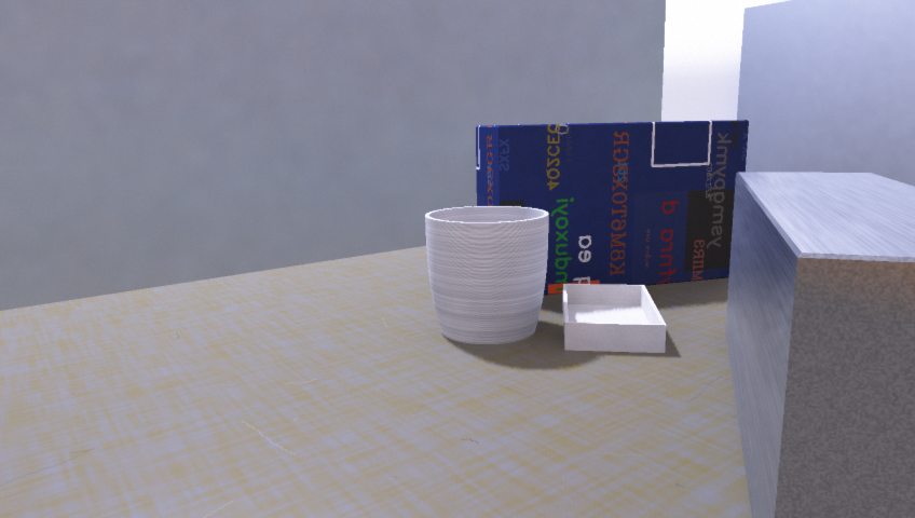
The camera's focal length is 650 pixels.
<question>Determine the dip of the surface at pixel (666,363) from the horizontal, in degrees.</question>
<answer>0</answer>
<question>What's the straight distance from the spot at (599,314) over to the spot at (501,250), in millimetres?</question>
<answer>83</answer>
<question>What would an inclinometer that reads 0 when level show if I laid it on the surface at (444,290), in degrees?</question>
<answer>84</answer>
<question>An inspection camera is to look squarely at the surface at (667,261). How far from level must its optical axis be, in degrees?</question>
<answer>0</answer>
